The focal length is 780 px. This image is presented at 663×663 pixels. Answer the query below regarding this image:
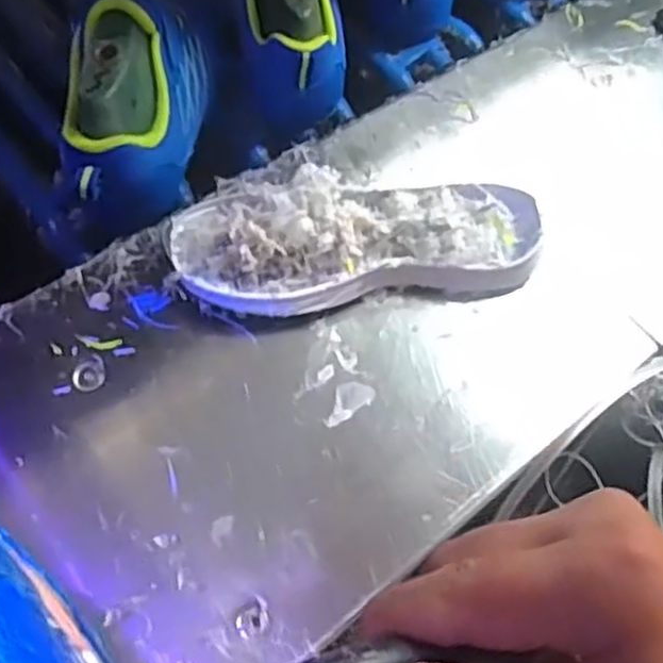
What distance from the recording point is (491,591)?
0.221 metres

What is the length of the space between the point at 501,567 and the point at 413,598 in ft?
0.086

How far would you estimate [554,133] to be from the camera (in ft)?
1.780

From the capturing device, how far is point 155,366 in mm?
432

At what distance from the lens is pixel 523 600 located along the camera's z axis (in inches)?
8.50

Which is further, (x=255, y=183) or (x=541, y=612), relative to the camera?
(x=255, y=183)

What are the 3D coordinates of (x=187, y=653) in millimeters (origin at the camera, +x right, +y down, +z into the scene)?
(-63, 141, 367)

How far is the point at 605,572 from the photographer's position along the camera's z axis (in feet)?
0.680

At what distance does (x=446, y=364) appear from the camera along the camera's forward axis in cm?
44.1

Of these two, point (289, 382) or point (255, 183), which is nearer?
point (289, 382)

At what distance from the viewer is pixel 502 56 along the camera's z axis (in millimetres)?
571

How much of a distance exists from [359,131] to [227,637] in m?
0.316

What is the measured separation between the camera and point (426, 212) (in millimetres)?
457

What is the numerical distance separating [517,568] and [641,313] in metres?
0.303

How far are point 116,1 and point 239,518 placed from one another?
0.307 m

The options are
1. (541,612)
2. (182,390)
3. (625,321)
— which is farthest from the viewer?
(625,321)

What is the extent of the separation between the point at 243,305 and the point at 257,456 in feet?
0.262

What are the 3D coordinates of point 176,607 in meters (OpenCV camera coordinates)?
(-0.070, 0.124, 0.375)

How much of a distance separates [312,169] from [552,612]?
0.953 feet

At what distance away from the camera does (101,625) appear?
369mm

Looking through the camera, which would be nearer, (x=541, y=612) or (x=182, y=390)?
(x=541, y=612)

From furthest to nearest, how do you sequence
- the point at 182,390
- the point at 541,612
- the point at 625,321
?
the point at 625,321 → the point at 182,390 → the point at 541,612

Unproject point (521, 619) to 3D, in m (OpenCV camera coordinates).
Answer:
(0.051, 0.076, 0.218)
